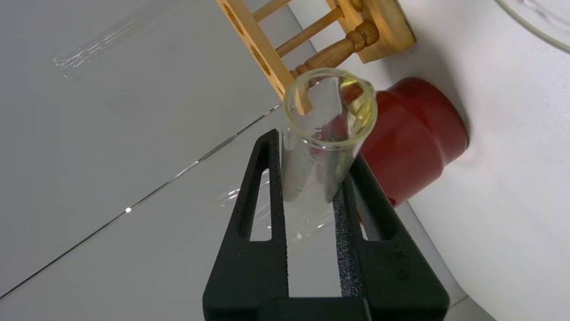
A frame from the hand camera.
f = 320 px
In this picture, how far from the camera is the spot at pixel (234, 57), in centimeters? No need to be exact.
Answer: 40 cm
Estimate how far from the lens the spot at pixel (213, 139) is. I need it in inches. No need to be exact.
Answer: 16 in
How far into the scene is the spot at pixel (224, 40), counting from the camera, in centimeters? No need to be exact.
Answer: 39 cm
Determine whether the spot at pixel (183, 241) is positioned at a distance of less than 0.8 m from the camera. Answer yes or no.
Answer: Yes
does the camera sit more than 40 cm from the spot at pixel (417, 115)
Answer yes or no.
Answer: No
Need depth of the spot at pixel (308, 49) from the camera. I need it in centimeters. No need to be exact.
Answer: 41 cm
